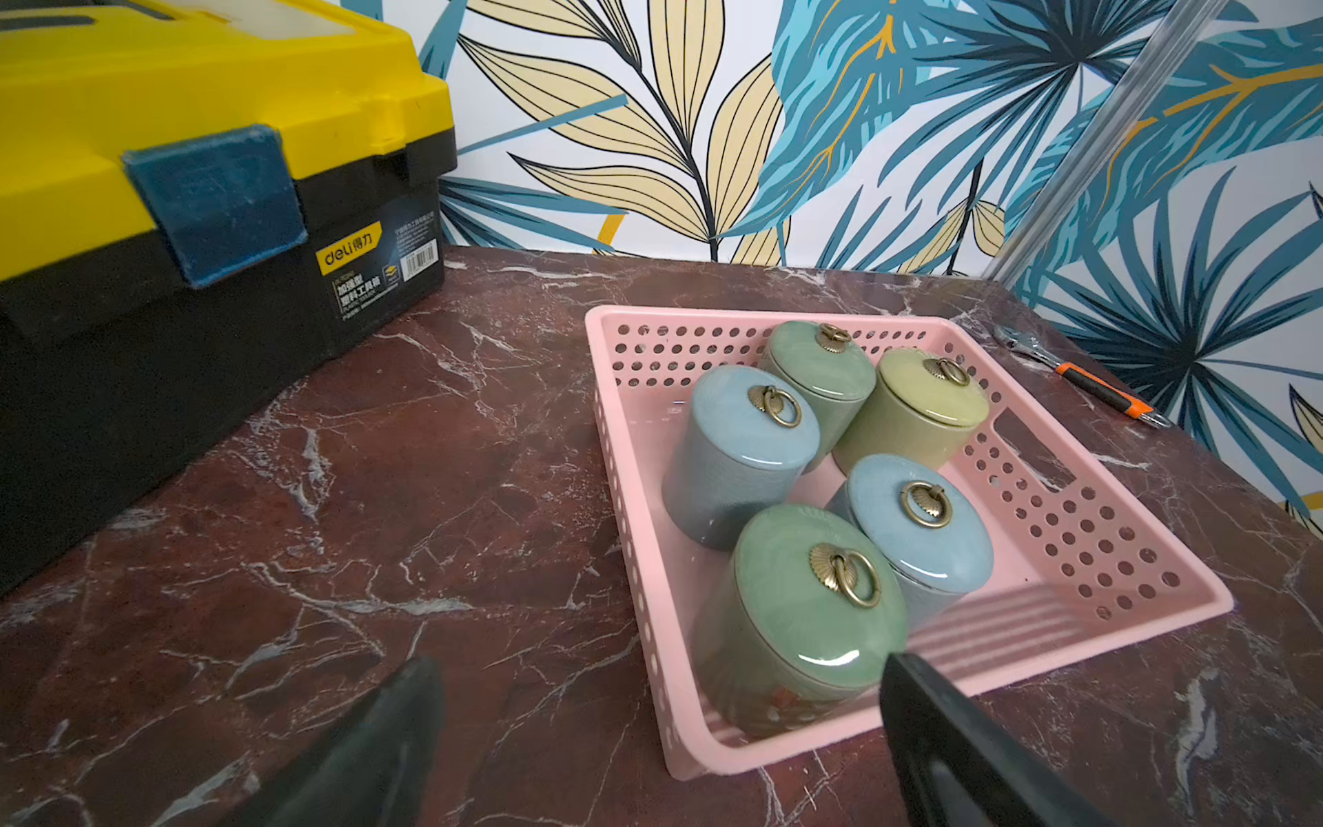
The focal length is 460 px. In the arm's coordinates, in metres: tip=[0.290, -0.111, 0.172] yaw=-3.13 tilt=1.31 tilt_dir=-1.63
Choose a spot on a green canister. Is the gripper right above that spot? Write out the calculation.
Green canister: pixel (796, 635)
Spot straight below the gripper: (571, 821)
Error right in the picture ≈ 0.074 m
Error up in the picture ≈ 0.044 m
Picture right, in the arm's axes = (cos(yaw), sin(yaw)) = (cos(-3.13), sin(-3.13)) = (-1.000, -0.012)
Picture up, in the arm's axes = (-sin(yaw), cos(yaw)) = (0.012, -1.000)
Move = error right · picture right + error up · picture up = 0.074 · (-1.000, -0.012) + 0.044 · (0.012, -1.000) = (-0.073, -0.045) m
Target = tip + move = (0.290, -0.111) + (-0.073, -0.045) = (0.217, -0.156) m
Distance to move = √((-0.073)² + (-0.045)²) = 0.086 m
Lined up (within 0.02 m)? 0.086 ≥ 0.02, so no
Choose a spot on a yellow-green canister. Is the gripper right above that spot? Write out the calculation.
Yellow-green canister: pixel (925, 409)
Spot straight below the gripper: (571, 821)
Error right in the picture ≈ 0.202 m
Error up in the picture ≈ 0.197 m
Picture right, in the arm's axes = (cos(yaw), sin(yaw)) = (cos(-3.13), sin(-3.13)) = (-1.000, -0.012)
Picture up, in the arm's axes = (-sin(yaw), cos(yaw)) = (0.012, -1.000)
Move = error right · picture right + error up · picture up = 0.202 · (-1.000, -0.012) + 0.197 · (0.012, -1.000) = (-0.200, -0.199) m
Target = tip + move = (0.290, -0.111) + (-0.200, -0.199) = (0.090, -0.310) m
Distance to move = √((-0.200)² + (-0.199)²) = 0.282 m
Lined up (within 0.02 m)? 0.282 ≥ 0.02, so no
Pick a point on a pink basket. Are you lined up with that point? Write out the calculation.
Pink basket: pixel (1100, 581)
Spot straight below the gripper: (571, 821)
Error right in the picture ≈ 0.339 m
Error up in the picture ≈ 0.123 m
Picture right, in the arm's axes = (cos(yaw), sin(yaw)) = (cos(-3.13), sin(-3.13)) = (-1.000, -0.012)
Picture up, in the arm's axes = (-sin(yaw), cos(yaw)) = (0.012, -1.000)
Move = error right · picture right + error up · picture up = 0.339 · (-1.000, -0.012) + 0.123 · (0.012, -1.000) = (-0.338, -0.127) m
Target = tip + move = (0.290, -0.111) + (-0.338, -0.127) = (-0.048, -0.238) m
Distance to move = √((-0.338)² + (-0.127)²) = 0.361 m
Lined up (within 0.02 m)? 0.361 ≥ 0.02, so no
